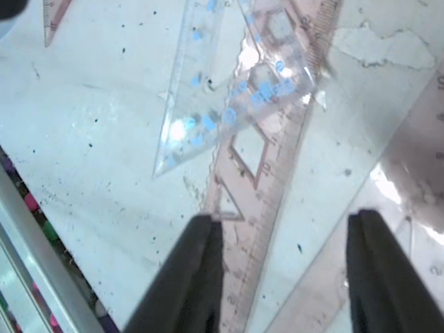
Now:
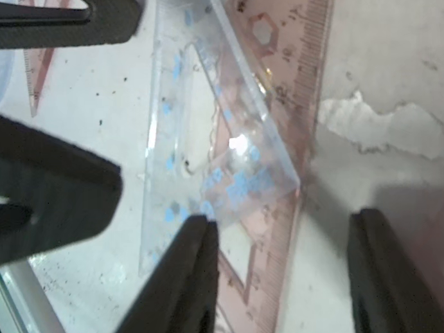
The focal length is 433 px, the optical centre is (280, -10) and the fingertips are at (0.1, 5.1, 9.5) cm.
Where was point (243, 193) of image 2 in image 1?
[262, 100]
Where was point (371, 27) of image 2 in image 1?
out of view
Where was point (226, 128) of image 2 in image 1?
[253, 51]
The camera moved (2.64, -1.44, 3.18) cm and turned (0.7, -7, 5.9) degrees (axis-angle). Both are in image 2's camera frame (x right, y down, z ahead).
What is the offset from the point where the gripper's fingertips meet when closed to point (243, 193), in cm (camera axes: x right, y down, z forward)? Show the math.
In image 1: (262, 100)
Lens distortion: small
Corrected for the turn = (262, 100) rotated by (-0.7, 7, -5.9) degrees = (327, 105)
Parallax in y = 105 - 193 = -88 px
Pixels from centre = 105 - (-10) = 115 px
Depth = (focal length * move down - pixels from centre * move ahead) / parallax = (433 * (-1.44) - 115 * 3.18) / (-88) = (-623.52 - 365.7) / (-88) = -989.22 / (-88) = 11.2 cm
Right of the camera ~ -1.0 cm
Down from the camera ~ 4.9 cm
From the fingertips = (right, down, depth) - fingertips = (-1.0, 4.9, 11.2) - (0.1, 5.1, 9.5) = (-1.1, -0.2, 1.7) cm
Between the fingers? no
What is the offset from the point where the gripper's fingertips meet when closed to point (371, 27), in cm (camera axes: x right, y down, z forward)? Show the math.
In image 1: out of view, so can't triangulate
Depth by eye ~ 9.6 cm
Right of the camera = (x - centre x) * depth / focal length = (371 - 280) * 9.6 / 433 = 2.0 cm
Down from the camera = (y - centre y) * depth / focal length = (27 - (-10)) * 9.6 / 433 = 0.8 cm
From the fingertips = (right, down, depth) - fingertips = (2.0, 0.8, 9.6) - (0.1, 5.1, 9.5) = (1.9, -4.3, 0.1) cm
Between the fingers? no
